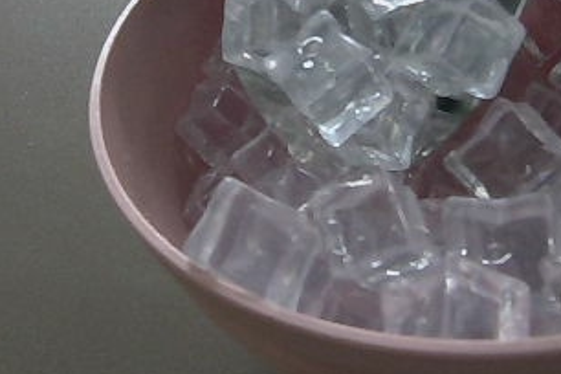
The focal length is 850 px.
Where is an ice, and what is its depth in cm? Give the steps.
Position in the image: (250, 237)
Endpoints: (203, 214), (309, 269)
Apparent size = √((309 − 203)² + (269 − 214)²) = 119 px
Real size ≈ 2.9 cm
Distance from the camera = focal length × real size ÷ apparent size = 850 × 2.9 ÷ 119 = 20.7 cm
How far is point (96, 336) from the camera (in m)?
0.300
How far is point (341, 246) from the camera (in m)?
0.207
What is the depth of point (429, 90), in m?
0.221
